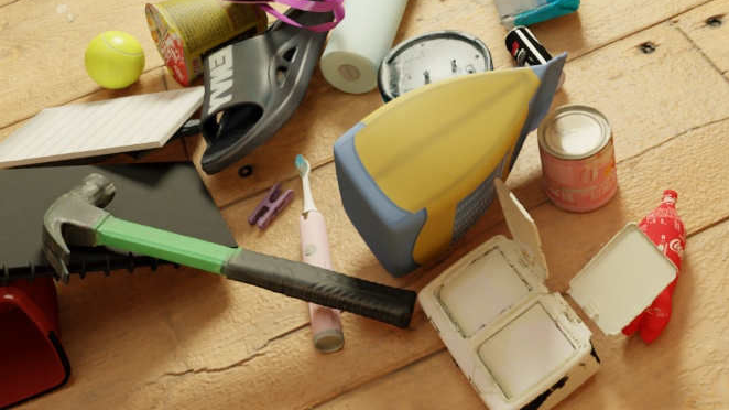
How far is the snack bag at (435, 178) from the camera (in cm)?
86.6
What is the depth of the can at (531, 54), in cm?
103.7
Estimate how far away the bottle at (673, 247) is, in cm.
83.3
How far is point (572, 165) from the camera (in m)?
0.870
